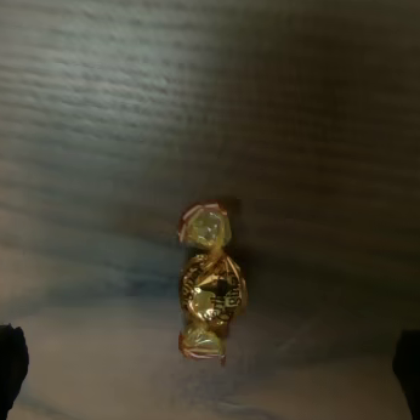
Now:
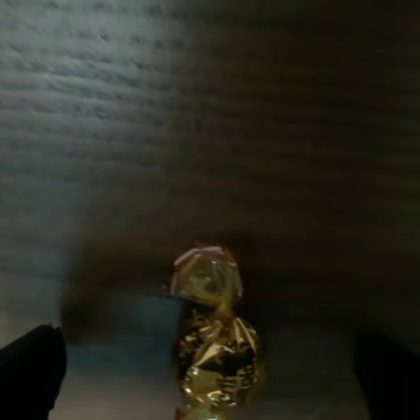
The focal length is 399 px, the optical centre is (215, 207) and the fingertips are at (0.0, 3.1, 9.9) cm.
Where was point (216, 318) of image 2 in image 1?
[212, 255]
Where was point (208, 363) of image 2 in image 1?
[205, 286]
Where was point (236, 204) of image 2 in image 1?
[229, 174]
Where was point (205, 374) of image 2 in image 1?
[204, 293]
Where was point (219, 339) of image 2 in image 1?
[213, 270]
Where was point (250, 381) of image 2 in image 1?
[235, 301]
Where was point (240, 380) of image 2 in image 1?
[228, 299]
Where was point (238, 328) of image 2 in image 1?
[227, 263]
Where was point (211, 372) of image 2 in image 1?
[208, 291]
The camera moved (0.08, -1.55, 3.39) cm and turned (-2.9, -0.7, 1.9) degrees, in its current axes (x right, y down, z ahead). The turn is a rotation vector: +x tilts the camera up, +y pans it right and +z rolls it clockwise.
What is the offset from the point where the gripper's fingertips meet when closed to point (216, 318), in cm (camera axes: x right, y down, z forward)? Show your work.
In image 1: (212, 255)
Lens distortion: small
Corrected for the turn = (212, 255) rotated by (2.9, 0.7, -1.9) degrees = (218, 235)
Shift in y = 235 − 318 = -83 px
Pixels from centre = 235 − 207 = 28 px
Depth = (focal length × move down − pixels from centre × move ahead) / shift = (399 × (-1.55) − 28 × 3.39) / (-83) = (-618.45 − 94.92) / (-83) = -713.37 / (-83) = 8.6 cm
Right of the camera = (x − centre x) × depth / focal length = (216 − 215) × 8.6 / 399 = 0.0 cm
Down from the camera = (y − centre y) × depth / focal length = (318 − 207) × 8.6 / 399 = 2.4 cm
From the fingertips = (right, down, depth) − fingertips = (0.0, 2.4, 8.6) − (0.0, 3.1, 9.9) = (0.0, -0.7, -1.3) cm
If I closed now, would that point be between the fingertips? maybe
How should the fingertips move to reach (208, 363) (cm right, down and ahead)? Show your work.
In image 1: (205, 286)
Lens distortion: small
Corrected for the turn = (205, 286) rotated by (2.9, 0.7, -1.9) degrees = (212, 265)
Shift in y = 265 − 363 = -98 px
Pixels from centre = 265 − 207 = 58 px
Depth = (focal length × move down − pixels from centre × move ahead) / shift = (399 × (-1.55) − 58 × 3.39) / (-98) = (-618.45 − 196.62) / (-98) = -815.07 / (-98) = 8.3 cm
Right of the camera = (x − centre x) × depth / focal length = (208 − 215) × 8.3 / 399 = -0.1 cm
Down from the camera = (y − centre y) × depth / focal length = (363 − 207) × 8.3 / 399 = 3.2 cm
From the fingertips = (right, down, depth) − fingertips = (-0.1, 3.2, 8.3) − (0.0, 3.1, 9.9) = (-0.1, 0.1, -1.6) cm
If I closed now, would that point be between the fingertips? yes
